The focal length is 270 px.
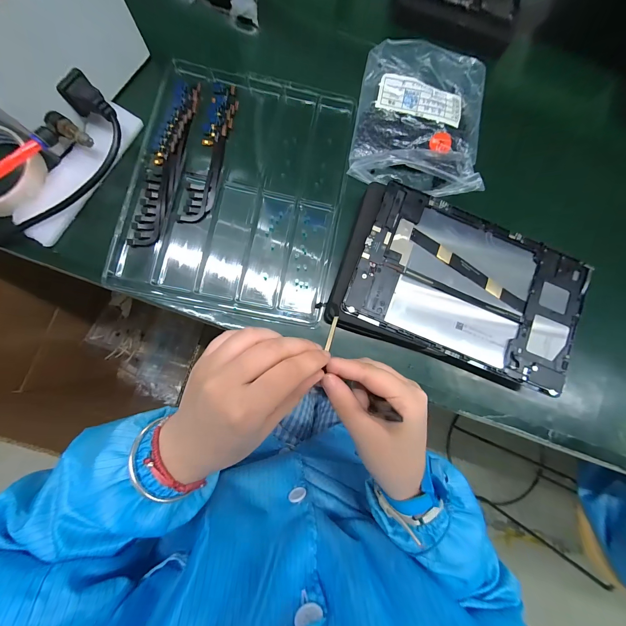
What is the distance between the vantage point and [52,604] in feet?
0.526

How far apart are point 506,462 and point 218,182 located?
1221 mm

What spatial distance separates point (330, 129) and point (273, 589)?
431mm

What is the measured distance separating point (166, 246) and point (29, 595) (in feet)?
0.866

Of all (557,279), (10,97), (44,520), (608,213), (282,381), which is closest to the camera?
(282,381)

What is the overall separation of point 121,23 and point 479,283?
0.438 metres

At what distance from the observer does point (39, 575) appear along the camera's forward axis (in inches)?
6.76

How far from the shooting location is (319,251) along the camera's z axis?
29.4 cm

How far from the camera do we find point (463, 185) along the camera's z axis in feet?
0.941

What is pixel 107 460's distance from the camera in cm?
19.2

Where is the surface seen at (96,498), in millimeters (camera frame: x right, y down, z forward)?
(-147, 126, 184)

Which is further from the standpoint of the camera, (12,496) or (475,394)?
(475,394)

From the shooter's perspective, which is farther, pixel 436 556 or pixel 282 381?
pixel 436 556

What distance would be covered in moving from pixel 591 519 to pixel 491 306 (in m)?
0.616

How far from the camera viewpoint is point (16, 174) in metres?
0.254

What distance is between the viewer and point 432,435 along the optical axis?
1012 mm

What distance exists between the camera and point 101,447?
0.198 meters

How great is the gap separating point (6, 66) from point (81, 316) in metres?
0.616

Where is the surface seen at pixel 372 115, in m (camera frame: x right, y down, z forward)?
(0.065, -0.218, 0.300)

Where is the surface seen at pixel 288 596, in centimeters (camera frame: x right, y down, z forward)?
(-1.8, 20.4, 19.6)

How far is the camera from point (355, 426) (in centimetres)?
18.9

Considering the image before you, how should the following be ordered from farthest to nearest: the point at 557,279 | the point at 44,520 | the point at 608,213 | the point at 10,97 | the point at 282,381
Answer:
1. the point at 608,213
2. the point at 557,279
3. the point at 10,97
4. the point at 44,520
5. the point at 282,381
